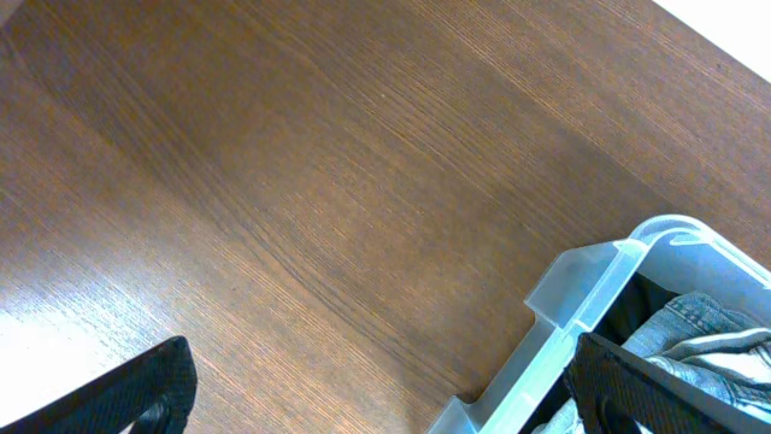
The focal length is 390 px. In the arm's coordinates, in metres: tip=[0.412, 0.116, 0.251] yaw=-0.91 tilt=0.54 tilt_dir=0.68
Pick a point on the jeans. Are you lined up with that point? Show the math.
Jeans: pixel (711, 332)
Going straight down, the gripper lands at: (388, 280)
Error right in the image ≈ 0.276 m
Error up in the image ≈ -0.040 m
Image right, in the arm's axes = (cos(yaw), sin(yaw)) = (cos(-0.91), sin(-0.91)) = (0.614, -0.790)
Image up, in the arm's axes = (-sin(yaw), cos(yaw)) = (0.790, 0.614)
Move = error right * image right + error up * image up = 0.276 * (0.614, -0.790) + (-0.040) * (0.790, 0.614) = (0.138, -0.243) m
Target = tip + move = (0.412, 0.116) + (0.138, -0.243) = (0.550, -0.127) m
Distance to move = sqrt(0.138^2 + (-0.243)^2) = 0.279 m
Lined up (within 0.02 m)? 0.279 >= 0.02, so no
